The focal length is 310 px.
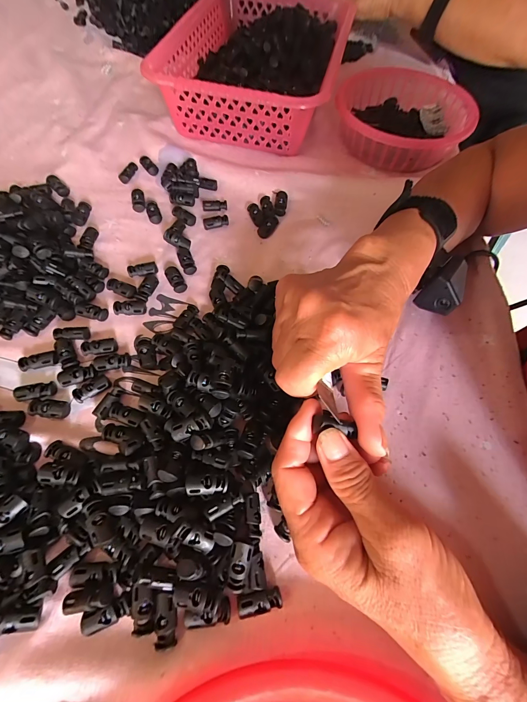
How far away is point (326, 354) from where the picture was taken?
0.574 ft

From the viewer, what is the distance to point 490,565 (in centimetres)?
20.9

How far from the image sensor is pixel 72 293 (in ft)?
0.916

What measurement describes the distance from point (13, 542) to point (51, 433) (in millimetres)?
70

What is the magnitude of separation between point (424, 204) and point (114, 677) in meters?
0.381

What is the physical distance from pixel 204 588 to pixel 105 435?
4.90 inches

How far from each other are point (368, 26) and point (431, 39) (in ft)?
0.421

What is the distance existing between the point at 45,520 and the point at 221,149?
0.431 m

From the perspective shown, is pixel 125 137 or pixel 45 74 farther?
pixel 45 74

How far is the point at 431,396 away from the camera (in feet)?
0.864

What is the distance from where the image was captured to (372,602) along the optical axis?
142mm

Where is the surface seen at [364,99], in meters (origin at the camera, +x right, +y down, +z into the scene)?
(0.139, -0.346, 0.424)

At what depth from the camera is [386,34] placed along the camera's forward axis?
554mm

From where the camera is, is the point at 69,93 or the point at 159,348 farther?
the point at 69,93

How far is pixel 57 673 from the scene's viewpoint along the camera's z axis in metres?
0.173

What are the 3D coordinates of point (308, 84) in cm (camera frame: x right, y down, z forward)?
(5.8, -34.5, 39.9)

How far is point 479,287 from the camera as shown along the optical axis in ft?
1.035

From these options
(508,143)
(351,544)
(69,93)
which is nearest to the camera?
(351,544)

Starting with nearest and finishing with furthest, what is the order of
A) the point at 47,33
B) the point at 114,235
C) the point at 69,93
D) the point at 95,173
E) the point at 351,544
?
the point at 351,544 → the point at 114,235 → the point at 95,173 → the point at 69,93 → the point at 47,33

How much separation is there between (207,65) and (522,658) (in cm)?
65.8

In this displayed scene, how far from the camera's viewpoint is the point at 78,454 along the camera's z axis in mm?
228

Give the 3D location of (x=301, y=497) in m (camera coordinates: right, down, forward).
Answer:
(0.021, 0.079, 0.166)

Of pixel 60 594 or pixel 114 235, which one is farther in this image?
pixel 114 235
